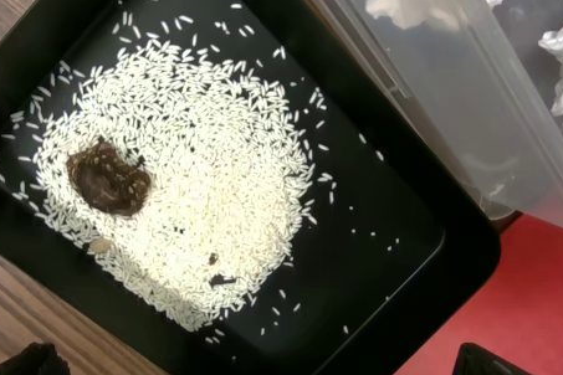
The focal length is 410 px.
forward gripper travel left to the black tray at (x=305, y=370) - 0.14 meters.
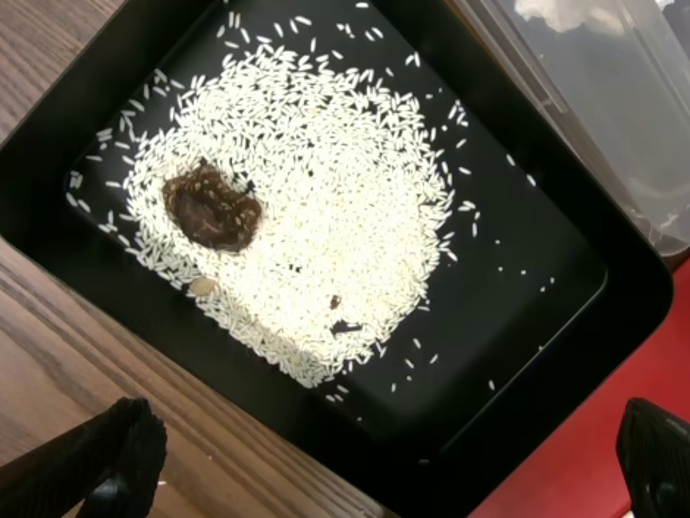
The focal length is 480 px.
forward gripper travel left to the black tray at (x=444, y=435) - 0.14 meters.
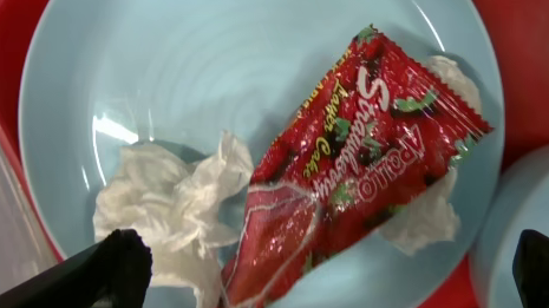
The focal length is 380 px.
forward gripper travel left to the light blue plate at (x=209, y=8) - 0.09 meters.
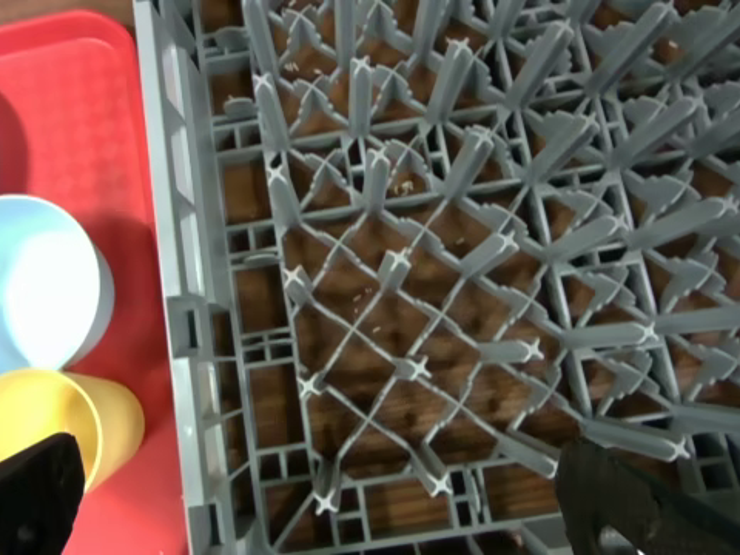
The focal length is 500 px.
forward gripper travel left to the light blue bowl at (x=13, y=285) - 0.23 meters.
